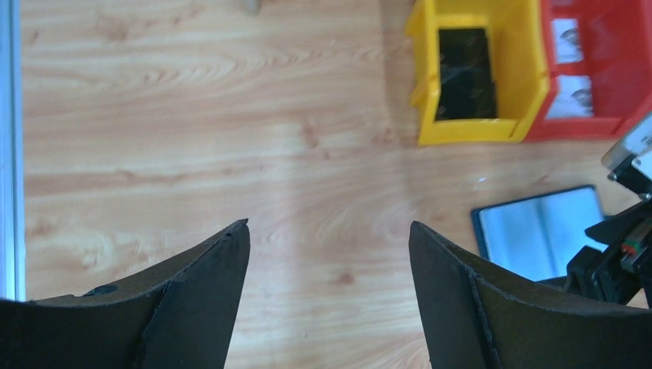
### Give an estimate of the distance between the point at (43, 26) and the yellow bin at (523, 77). Answer in inches. Digits only.
21.4

### need distance the point at (497, 44) to the point at (595, 92)
Answer in inches. Digits only.
5.3

### what's the real distance the point at (148, 234) to the point at (92, 140)
Answer in inches. Digits only.
5.0

### how much further is the point at (497, 44) than the point at (214, 314) from the cam
Answer in inches. Digits only.
11.4

### Between the point at (593, 236) and the point at (43, 26), which is nearer the lens?
point at (593, 236)

